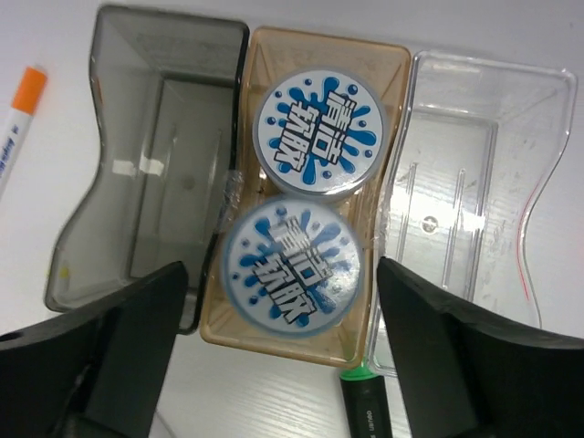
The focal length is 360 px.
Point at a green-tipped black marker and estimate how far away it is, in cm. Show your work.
Location: (363, 387)
Edges: (345, 406), (386, 400)
Size in pixels = sqrt((386 - 345)**2 + (406 - 400)**2) = 41 px
Actual size ~ 2.5 cm
Depth = focal length * actual size / size in pixels = 360 * 2.5 / 41 = 22.0 cm
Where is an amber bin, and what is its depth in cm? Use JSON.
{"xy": [278, 52], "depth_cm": 17.9}
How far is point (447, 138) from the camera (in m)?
0.239
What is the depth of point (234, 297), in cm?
16.8
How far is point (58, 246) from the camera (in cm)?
18.0
